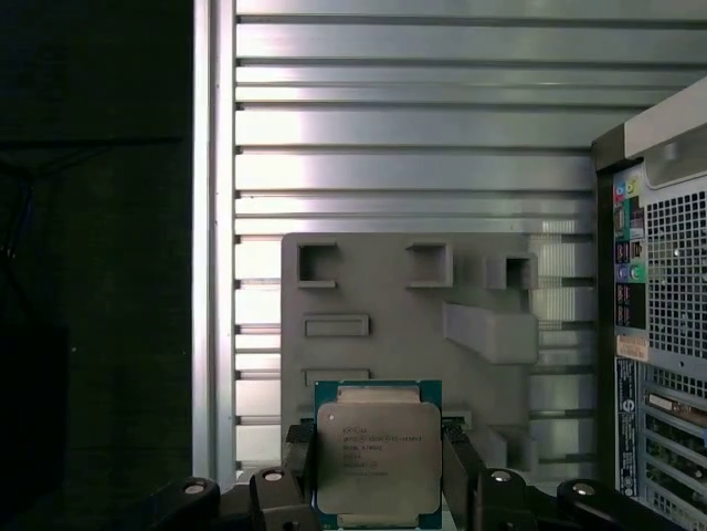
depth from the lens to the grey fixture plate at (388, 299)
38.5 cm, roughly.
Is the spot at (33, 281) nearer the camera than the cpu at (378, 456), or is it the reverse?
The closer one is the cpu at (378, 456).
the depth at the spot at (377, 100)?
Estimated at 39.6 cm.
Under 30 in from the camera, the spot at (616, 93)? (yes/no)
Yes
